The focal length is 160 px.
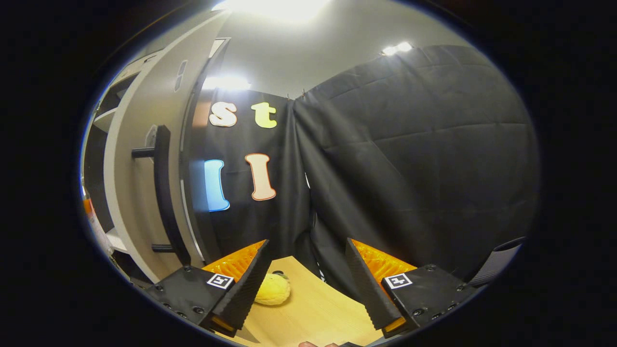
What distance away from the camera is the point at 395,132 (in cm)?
63.3

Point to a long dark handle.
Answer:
(164, 193)

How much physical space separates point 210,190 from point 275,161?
0.502 metres

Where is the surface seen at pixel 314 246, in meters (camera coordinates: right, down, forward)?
(0.037, 0.616, 1.099)

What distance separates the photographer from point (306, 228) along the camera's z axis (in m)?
1.128

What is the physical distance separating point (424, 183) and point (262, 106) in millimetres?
1202

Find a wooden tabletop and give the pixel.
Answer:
(313,313)

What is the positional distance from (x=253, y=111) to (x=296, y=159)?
0.523 meters

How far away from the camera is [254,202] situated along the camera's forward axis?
840 mm

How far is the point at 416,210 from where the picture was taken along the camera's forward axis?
1.873 ft

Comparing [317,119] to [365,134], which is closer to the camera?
[365,134]

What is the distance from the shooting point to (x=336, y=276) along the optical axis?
911 mm

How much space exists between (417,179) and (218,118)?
1136mm

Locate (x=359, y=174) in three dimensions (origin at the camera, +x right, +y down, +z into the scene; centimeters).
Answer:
(27.3, -1.6, 80.2)

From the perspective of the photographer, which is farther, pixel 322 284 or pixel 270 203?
pixel 270 203

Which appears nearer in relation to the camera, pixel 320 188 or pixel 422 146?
pixel 422 146

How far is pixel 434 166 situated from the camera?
1.638 ft

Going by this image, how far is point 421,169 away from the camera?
0.551 metres

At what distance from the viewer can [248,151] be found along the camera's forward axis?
878mm
